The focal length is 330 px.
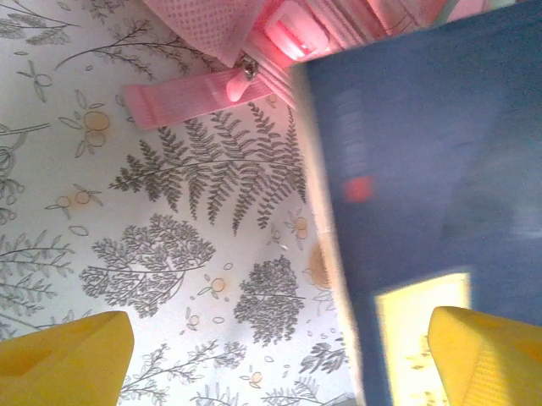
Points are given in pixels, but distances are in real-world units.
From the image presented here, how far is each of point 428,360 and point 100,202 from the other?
17.5 cm

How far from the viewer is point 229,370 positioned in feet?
0.709

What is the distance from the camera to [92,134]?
0.180 meters

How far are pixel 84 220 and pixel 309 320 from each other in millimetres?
174

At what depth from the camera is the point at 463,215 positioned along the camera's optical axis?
0.354 ft

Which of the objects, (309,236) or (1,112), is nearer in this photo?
(1,112)

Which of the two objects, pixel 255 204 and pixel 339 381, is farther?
pixel 339 381

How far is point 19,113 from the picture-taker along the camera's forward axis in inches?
6.39

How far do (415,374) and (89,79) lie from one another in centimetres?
21.5

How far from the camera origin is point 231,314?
22.0 cm

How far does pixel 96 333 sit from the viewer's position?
0.255 feet

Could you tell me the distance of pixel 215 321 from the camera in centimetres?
21.3

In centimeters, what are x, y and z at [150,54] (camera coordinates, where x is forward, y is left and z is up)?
(20.2, 7.6, 9.2)

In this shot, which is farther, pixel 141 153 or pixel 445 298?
pixel 141 153

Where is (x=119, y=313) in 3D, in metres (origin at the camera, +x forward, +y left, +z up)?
(0.090, 0.042, -0.030)

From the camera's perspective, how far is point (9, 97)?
0.161 meters

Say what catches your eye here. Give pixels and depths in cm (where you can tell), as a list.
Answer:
- student bag (212, 21): 17.1 cm
- dark blue book (423, 169)
- pink strap (182, 95): 21.2 cm
- fern-printed bench (169, 253): 20.0 cm

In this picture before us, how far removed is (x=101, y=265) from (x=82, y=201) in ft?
0.117
